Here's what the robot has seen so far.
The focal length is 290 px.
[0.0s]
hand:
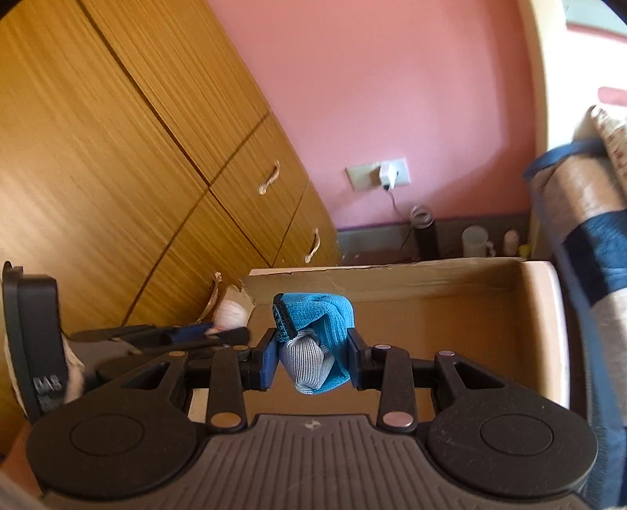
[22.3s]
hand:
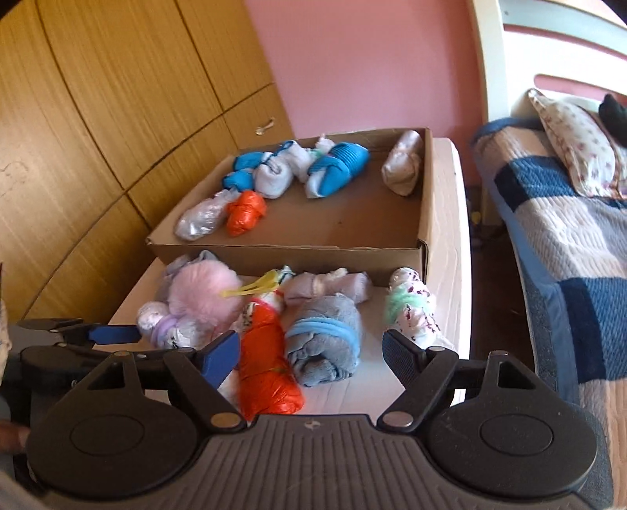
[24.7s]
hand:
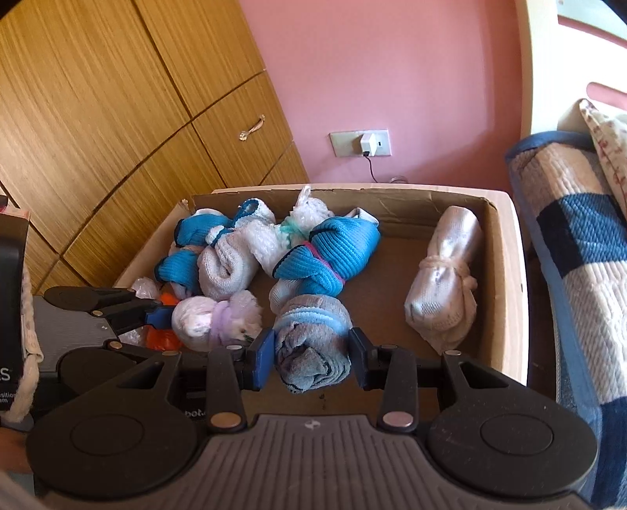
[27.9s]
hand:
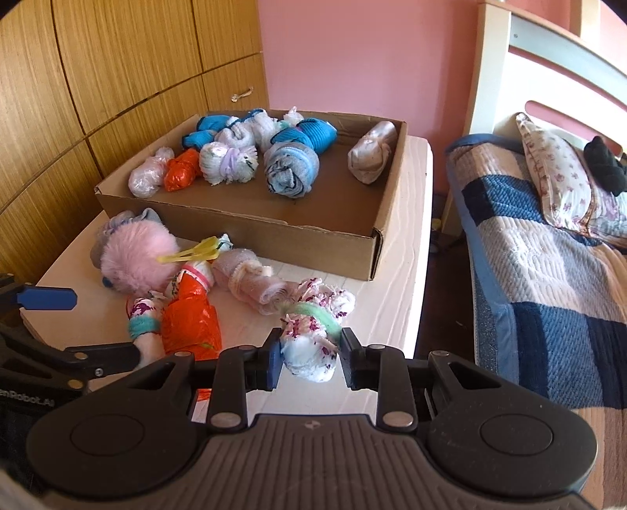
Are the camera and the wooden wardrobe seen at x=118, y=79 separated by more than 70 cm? nope
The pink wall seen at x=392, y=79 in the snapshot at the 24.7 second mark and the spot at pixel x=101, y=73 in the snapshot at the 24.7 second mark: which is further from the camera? the pink wall seen at x=392, y=79 in the snapshot at the 24.7 second mark
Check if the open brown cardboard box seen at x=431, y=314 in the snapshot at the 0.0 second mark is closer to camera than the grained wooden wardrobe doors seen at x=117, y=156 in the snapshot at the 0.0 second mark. yep
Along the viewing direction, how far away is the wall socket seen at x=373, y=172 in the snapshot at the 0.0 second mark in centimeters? 76.3 cm
